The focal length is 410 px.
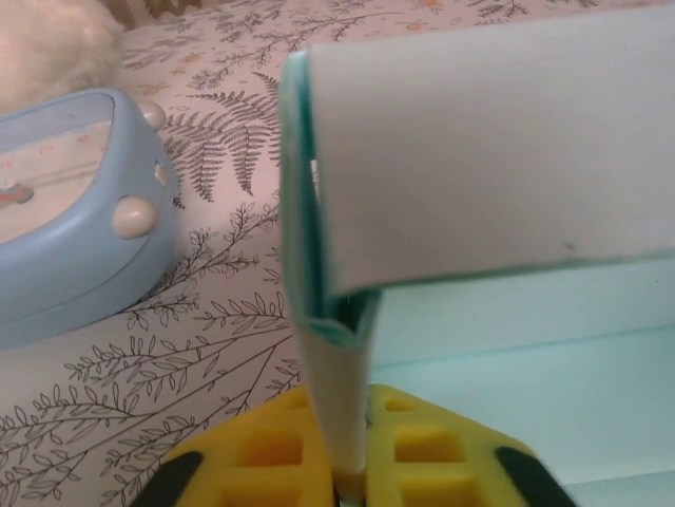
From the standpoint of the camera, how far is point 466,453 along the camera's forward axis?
0.07 meters

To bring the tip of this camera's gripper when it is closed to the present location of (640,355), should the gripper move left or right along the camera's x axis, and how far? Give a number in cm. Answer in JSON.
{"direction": "right", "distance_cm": 8.8}

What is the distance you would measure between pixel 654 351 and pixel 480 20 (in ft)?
0.81

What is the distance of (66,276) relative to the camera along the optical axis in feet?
0.39

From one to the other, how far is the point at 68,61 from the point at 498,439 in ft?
0.68

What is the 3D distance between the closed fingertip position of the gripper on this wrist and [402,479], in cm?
3.9

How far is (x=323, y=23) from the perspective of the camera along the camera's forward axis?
0.29 m

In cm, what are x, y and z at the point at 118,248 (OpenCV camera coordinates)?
(-6.8, -0.2, 12.4)

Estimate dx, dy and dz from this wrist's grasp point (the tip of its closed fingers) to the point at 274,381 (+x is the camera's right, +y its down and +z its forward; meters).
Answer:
(-0.023, 0.006, 0.036)

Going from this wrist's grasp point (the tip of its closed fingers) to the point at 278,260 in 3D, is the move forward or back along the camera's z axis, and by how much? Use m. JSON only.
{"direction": "forward", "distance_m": 0.066}

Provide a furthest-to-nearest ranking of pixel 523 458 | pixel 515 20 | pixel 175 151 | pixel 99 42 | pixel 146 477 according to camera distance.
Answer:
pixel 515 20 > pixel 175 151 > pixel 99 42 > pixel 146 477 > pixel 523 458

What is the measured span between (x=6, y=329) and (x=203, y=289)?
0.197 feet

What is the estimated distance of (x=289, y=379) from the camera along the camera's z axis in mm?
130

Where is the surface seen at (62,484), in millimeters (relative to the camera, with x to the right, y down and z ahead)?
(-79, 65, 116)

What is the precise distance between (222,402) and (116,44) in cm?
16.3

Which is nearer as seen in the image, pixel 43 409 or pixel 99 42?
pixel 43 409

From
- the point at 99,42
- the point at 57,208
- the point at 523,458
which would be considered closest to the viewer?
the point at 523,458

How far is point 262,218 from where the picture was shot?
0.18 meters

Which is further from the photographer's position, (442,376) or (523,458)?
(442,376)

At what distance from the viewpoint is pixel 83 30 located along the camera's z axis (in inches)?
6.58

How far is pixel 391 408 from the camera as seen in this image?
0.260ft

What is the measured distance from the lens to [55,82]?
0.572 ft

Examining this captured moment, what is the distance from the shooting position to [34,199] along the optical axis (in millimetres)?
143

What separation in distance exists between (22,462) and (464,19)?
12.96 inches

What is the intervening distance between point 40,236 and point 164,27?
267 millimetres

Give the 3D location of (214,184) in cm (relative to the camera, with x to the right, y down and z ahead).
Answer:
(-5.9, -3.3, 19.2)

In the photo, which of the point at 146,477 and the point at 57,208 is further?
the point at 57,208
